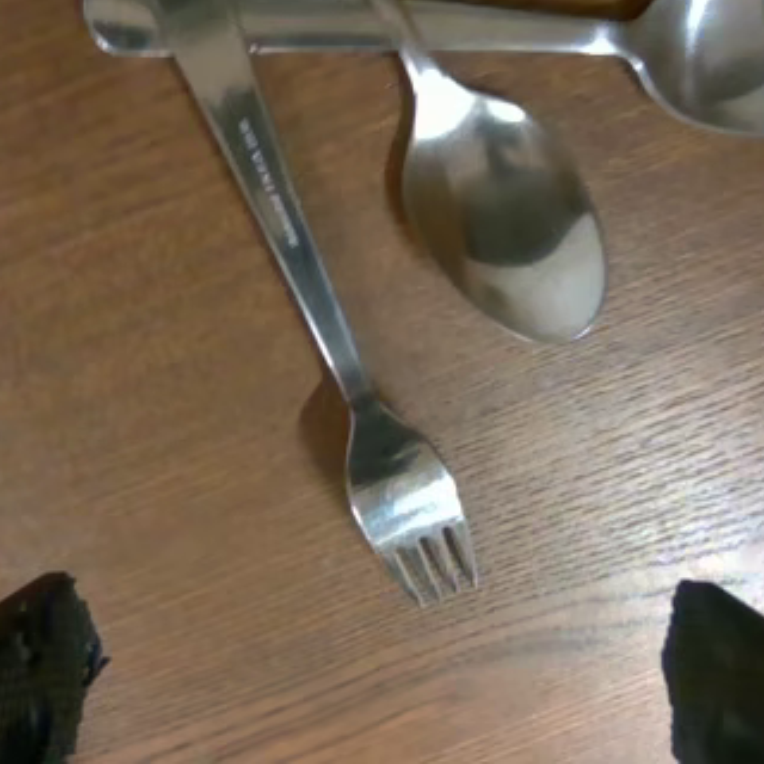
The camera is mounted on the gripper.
Which sideways direction, right or left, would not bring the gripper nearer to the large spoon at x=762, y=41 as the camera sees it?
left
From the camera's view, is it untrue that the large spoon at x=762, y=41 is not to the right of the small spoon at x=504, y=204?
yes
If the picture were mirrored vertically, on which side of the spare fork at x=333, y=359 would the small spoon at x=504, y=204 show up, left or right?
right
Would a line sliding down from the top of the photo reach the small spoon at x=504, y=204 before the large spoon at x=762, y=41?
no
